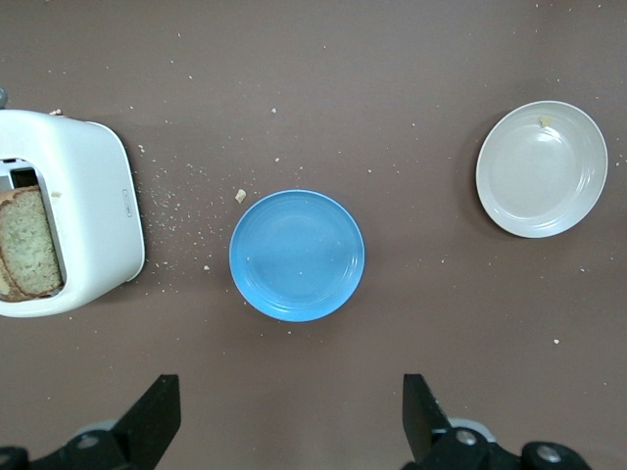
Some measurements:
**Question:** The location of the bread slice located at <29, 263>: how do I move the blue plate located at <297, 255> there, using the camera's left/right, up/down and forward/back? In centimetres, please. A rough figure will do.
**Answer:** 28 cm left, then 0 cm down, then 17 cm back

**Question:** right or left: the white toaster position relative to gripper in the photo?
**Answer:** Left

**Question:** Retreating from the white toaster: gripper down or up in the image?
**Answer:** Down

